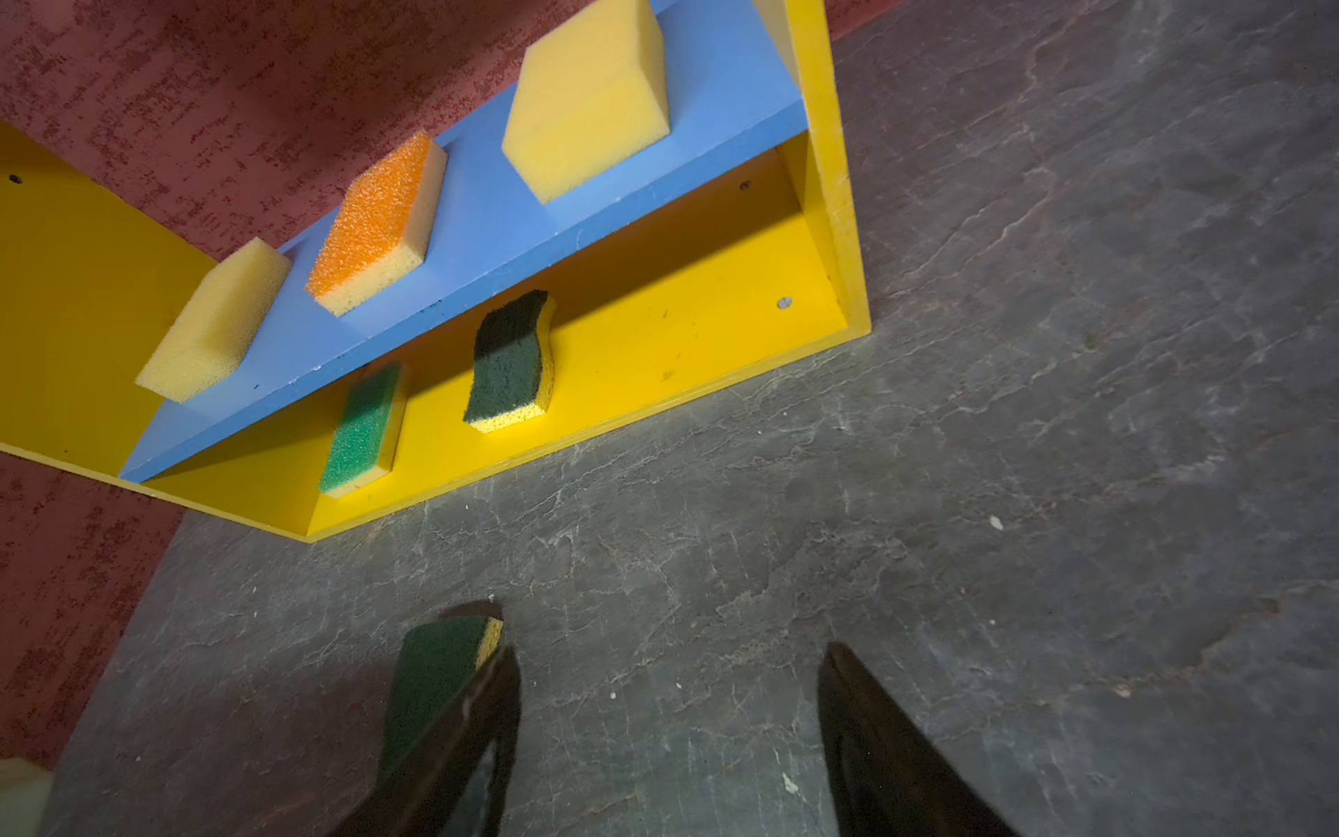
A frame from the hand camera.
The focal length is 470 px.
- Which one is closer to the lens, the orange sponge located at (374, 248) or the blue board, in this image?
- Of the orange sponge located at (374, 248) and the blue board, the camera is closer to the blue board.
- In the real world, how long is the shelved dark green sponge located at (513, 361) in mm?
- The estimate for the length of the shelved dark green sponge located at (513, 361) is 113 millimeters.
